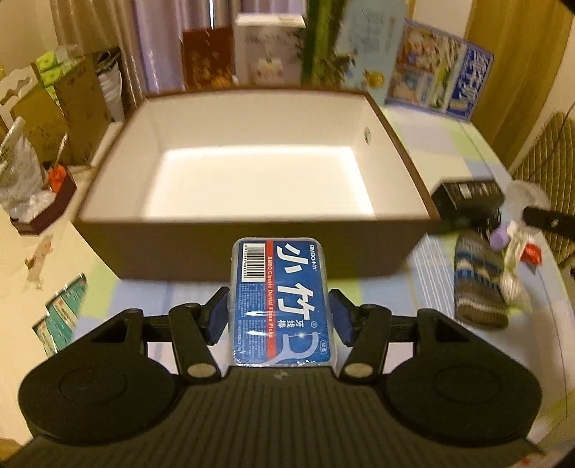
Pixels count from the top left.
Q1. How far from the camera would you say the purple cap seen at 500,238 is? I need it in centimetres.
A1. 30.8 centimetres

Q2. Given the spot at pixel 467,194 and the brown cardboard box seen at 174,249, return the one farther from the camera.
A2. the spot at pixel 467,194

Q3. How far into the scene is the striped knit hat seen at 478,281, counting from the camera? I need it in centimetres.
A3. 27.8 centimetres

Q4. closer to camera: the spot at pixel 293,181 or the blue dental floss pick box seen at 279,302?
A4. the blue dental floss pick box seen at 279,302

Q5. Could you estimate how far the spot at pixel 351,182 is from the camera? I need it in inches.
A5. 15.7 inches

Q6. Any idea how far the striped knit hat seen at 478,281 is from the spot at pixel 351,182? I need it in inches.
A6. 9.4 inches

